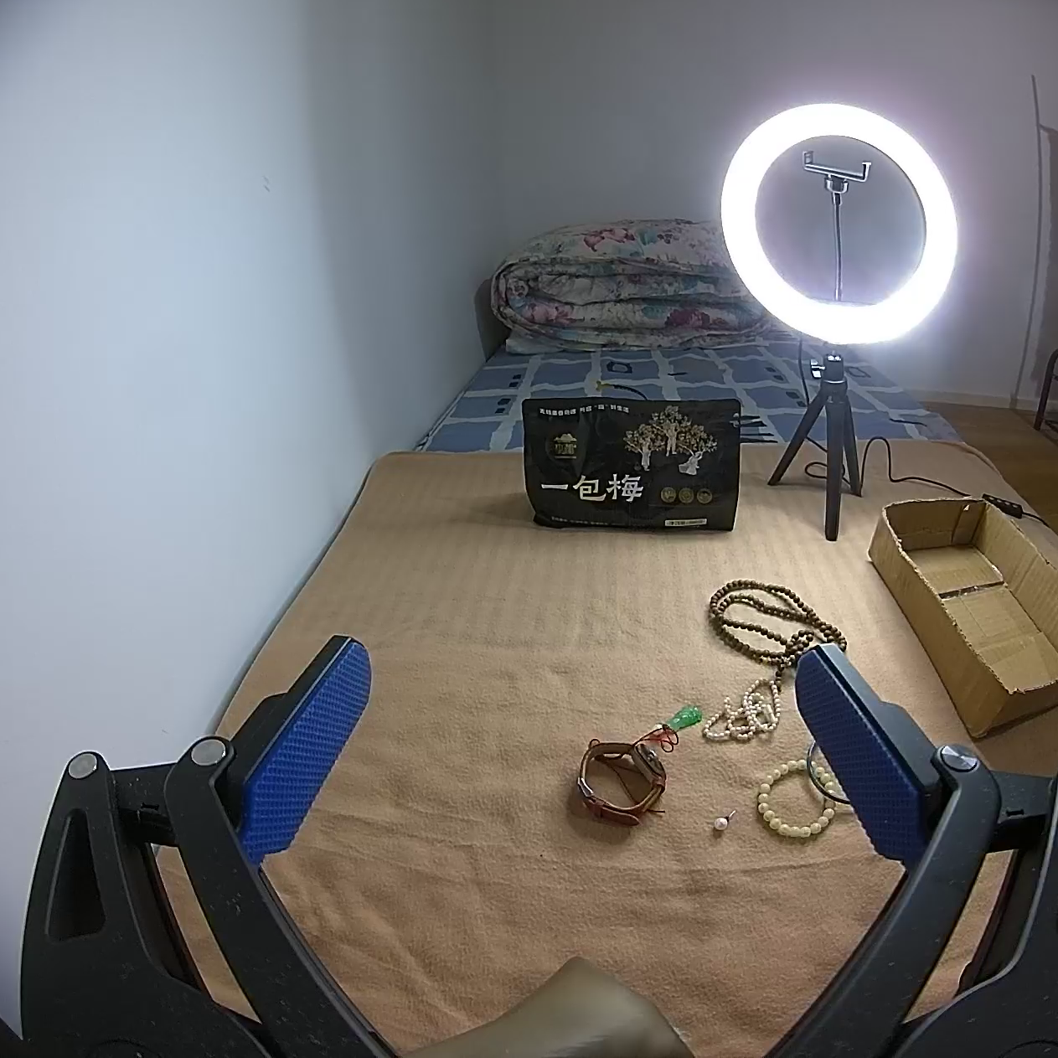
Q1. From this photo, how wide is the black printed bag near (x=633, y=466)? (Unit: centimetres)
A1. About 14.4 cm across.

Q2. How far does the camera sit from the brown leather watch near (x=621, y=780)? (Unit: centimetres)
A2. 32.1 cm.

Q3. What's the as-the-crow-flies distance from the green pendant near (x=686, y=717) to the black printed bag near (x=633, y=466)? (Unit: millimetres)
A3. roughly 282 mm

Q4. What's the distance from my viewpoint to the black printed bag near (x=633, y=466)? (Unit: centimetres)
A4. 55.8 cm from the camera.

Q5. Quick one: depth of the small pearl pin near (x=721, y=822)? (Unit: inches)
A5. The depth is 11.0 in.

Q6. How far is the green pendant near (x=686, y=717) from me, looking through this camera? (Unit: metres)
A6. Depth: 0.361 m.

